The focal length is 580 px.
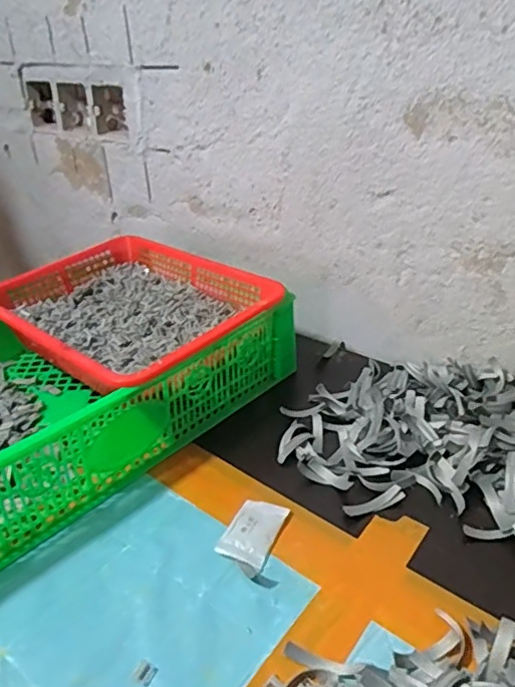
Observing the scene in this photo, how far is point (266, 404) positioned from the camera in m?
0.64

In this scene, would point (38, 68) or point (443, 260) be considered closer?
point (443, 260)

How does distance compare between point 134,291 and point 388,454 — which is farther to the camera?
point 134,291

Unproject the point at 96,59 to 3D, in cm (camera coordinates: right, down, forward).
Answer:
(-22.6, -39.9, 80.8)

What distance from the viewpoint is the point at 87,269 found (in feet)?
2.46

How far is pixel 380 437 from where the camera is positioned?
0.56 metres

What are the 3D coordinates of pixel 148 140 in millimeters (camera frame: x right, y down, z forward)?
(-152, -283, 803)

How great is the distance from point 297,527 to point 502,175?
0.37 m

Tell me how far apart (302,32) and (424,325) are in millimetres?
338

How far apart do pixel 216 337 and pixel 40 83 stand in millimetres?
620

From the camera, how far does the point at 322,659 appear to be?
1.258 feet

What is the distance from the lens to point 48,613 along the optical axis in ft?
1.38

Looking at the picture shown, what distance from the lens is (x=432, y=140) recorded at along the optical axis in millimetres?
556

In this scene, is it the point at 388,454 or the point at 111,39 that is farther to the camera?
the point at 111,39

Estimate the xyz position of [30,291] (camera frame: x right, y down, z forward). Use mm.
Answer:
(-270, -62, 689)

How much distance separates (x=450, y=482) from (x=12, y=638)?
1.188ft

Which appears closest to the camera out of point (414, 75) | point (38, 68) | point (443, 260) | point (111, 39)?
point (414, 75)

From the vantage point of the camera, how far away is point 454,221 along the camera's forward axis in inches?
22.80

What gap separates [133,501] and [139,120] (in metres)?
0.54

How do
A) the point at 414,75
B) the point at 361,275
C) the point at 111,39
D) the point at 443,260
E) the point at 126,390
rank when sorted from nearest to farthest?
the point at 126,390, the point at 414,75, the point at 443,260, the point at 361,275, the point at 111,39

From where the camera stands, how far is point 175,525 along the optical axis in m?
0.49

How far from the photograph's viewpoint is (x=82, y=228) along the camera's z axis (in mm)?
980

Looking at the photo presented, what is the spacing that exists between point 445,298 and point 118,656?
45.3 cm
